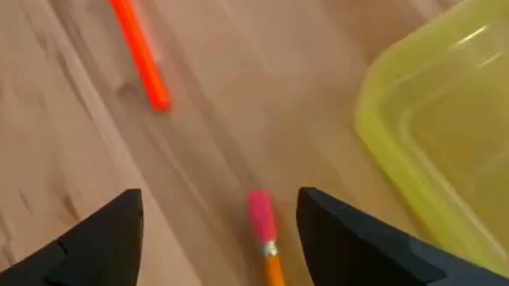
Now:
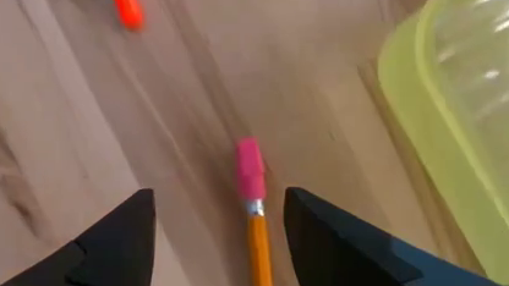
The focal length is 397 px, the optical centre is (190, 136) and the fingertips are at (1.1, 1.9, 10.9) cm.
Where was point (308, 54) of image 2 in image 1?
[304, 117]
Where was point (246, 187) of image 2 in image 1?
[260, 231]
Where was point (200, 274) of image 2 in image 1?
out of view
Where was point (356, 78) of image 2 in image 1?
[345, 133]
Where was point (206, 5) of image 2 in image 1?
[218, 88]
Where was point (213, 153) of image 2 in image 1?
[233, 206]
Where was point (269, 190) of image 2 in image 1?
[279, 232]
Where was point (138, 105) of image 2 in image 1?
[171, 170]
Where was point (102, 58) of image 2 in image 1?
[141, 136]
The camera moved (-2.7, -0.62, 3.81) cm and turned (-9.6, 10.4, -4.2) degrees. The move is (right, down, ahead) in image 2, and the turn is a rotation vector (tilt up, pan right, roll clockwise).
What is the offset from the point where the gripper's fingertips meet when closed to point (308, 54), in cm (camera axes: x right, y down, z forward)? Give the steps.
Same point in image 1: (304, 117)
Lens distortion: small
Without the rotation = (304, 117) rotated by (9.6, -10.4, 4.2) degrees = (234, 57)
Shift in x = 234 - 308 = -74 px
Pixels from centre = 234 - 190 = 44 px
Depth = (focal length * move right - pixels from centre * move ahead) / shift = (397 * (-2.7) - 44 * 3.81) / (-74) = (-1071.9 - 167.64) / (-74) = -1239.54 / (-74) = 16.8 cm
Right of the camera = (x - centre x) * depth / focal length = (308 - 190) * 16.8 / 397 = 5.0 cm
Down from the camera = (y - centre y) * depth / focal length = (54 - 136) * 16.8 / 397 = -3.5 cm
From the fingertips = (right, down, depth) - fingertips = (5.0, -3.5, 16.8) - (1.1, 1.9, 10.9) = (3.9, -5.4, 5.9) cm
Would the fingertips close on that exact spot? no
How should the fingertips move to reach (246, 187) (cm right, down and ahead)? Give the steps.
Same point in image 1: (260, 231)
Lens distortion: small
Without the rotation = (260, 231) rotated by (9.6, -10.4, 4.2) degrees = (182, 164)
Shift in x = 182 - 246 = -64 px
Pixels from centre = 182 - 190 = -8 px
Depth = (focal length * move right - pixels from centre * move ahead) / shift = (397 * (-2.7) - (-8) * 3.81) / (-64) = (-1071.9 - (-30.48)) / (-64) = -1041.42 / (-64) = 16.3 cm
Right of the camera = (x - centre x) * depth / focal length = (246 - 190) * 16.3 / 397 = 2.3 cm
Down from the camera = (y - centre y) * depth / focal length = (187 - 136) * 16.3 / 397 = 2.1 cm
From the fingertips = (right, down, depth) - fingertips = (2.3, 2.1, 16.3) - (1.1, 1.9, 10.9) = (1.2, 0.2, 5.4) cm
Would the fingertips close on that exact spot? no
